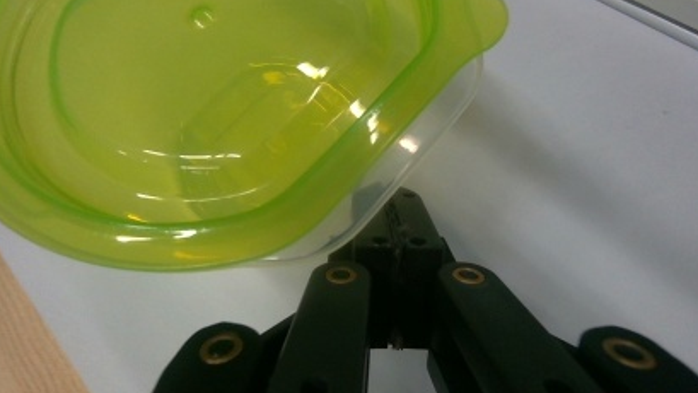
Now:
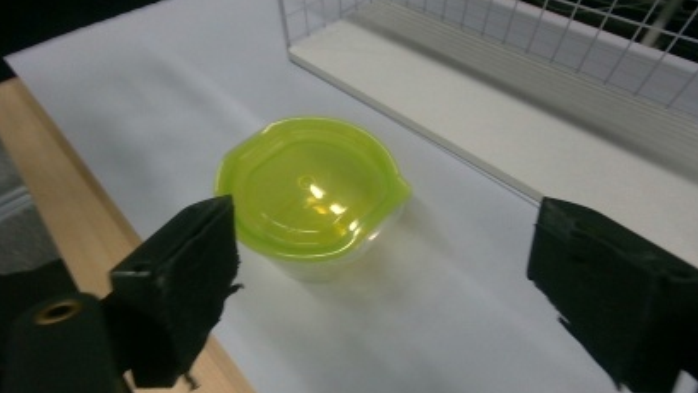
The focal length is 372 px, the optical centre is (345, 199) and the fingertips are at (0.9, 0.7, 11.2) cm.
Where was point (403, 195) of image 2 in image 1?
[476, 38]
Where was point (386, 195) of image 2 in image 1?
[424, 41]
